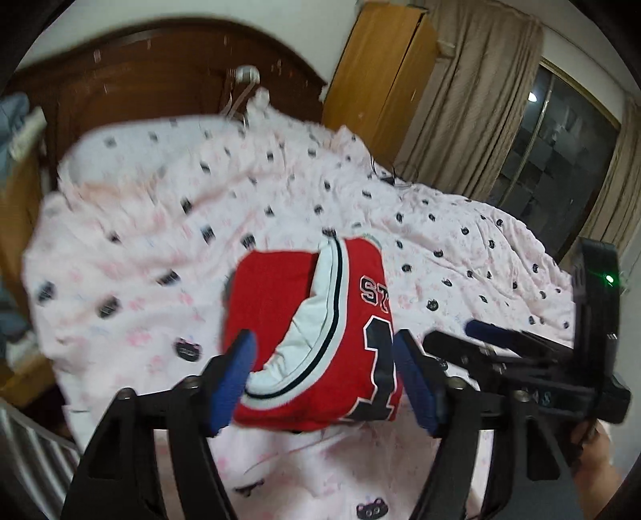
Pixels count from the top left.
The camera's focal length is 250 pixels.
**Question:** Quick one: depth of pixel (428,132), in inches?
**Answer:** 62.9in.

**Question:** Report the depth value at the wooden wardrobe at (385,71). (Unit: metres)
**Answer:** 1.063m.

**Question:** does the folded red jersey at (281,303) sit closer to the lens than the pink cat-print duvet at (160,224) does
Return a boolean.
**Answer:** True

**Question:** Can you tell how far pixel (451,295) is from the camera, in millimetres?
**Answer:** 536mm.

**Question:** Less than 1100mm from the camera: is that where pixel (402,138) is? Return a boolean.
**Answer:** False

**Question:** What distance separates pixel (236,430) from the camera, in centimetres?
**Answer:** 18.1cm.

